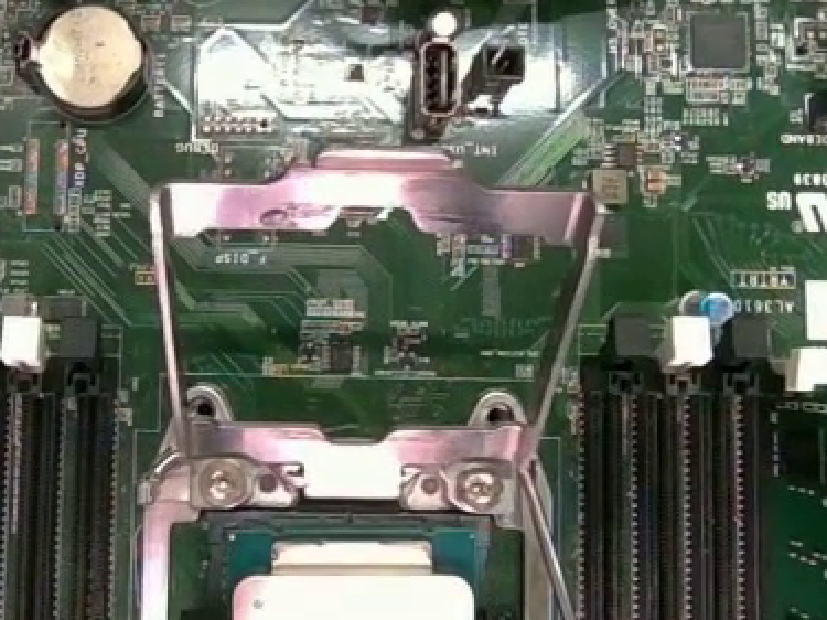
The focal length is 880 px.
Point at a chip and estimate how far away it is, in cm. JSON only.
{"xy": [717, 34], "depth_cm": 17.1}
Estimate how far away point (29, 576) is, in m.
0.160
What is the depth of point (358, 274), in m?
0.167
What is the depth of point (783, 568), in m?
0.152
